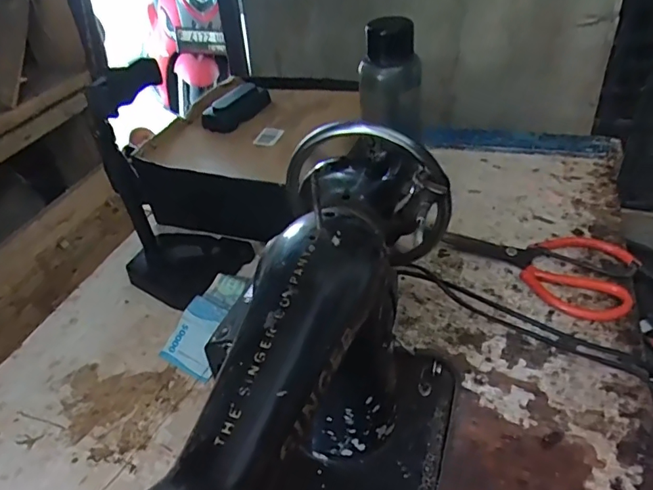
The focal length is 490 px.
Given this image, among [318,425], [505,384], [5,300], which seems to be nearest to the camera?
[318,425]

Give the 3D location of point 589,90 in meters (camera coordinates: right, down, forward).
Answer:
(0.424, -0.249, 0.786)

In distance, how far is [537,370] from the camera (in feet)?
1.384

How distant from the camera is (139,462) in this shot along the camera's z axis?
0.392 m

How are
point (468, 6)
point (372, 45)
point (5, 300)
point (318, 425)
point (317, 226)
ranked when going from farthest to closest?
1. point (468, 6)
2. point (5, 300)
3. point (372, 45)
4. point (318, 425)
5. point (317, 226)

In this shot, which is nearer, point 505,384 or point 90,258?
point 505,384

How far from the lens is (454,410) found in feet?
1.323

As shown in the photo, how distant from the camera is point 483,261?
20.96 inches

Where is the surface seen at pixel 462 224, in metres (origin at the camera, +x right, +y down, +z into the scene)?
(0.163, -0.025, 0.587)

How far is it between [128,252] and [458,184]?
1.407ft

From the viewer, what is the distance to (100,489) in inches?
14.86

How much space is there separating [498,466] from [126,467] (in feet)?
0.949

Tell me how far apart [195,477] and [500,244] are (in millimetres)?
444

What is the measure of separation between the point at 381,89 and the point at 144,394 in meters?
0.363

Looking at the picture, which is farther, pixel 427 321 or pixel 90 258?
pixel 90 258

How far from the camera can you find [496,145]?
70.3cm

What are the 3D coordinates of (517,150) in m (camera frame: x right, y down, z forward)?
(0.270, -0.133, 0.689)

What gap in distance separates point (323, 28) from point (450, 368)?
0.603 m

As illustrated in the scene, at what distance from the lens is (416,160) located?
13.79 inches

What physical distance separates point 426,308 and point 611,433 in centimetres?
18.4

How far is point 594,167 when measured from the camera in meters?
0.652

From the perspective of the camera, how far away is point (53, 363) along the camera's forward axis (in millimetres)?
478

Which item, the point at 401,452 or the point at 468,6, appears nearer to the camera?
the point at 401,452
